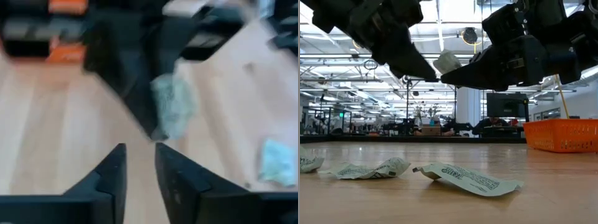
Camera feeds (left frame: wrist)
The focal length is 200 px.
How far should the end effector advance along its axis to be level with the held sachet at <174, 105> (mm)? around 20 millimeters
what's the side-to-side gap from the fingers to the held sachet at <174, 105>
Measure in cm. right 2.2 centimeters
